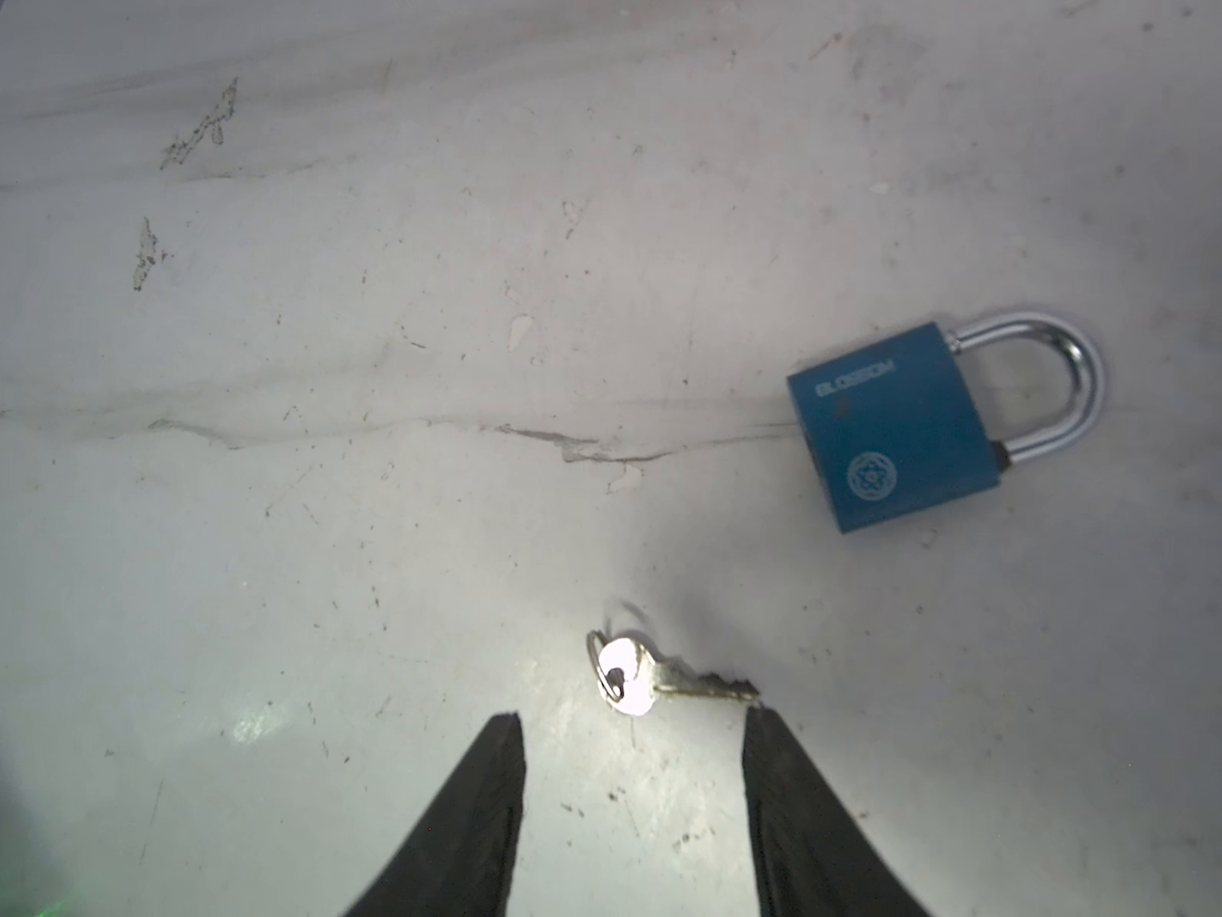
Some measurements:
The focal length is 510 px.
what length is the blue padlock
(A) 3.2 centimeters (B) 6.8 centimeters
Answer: B
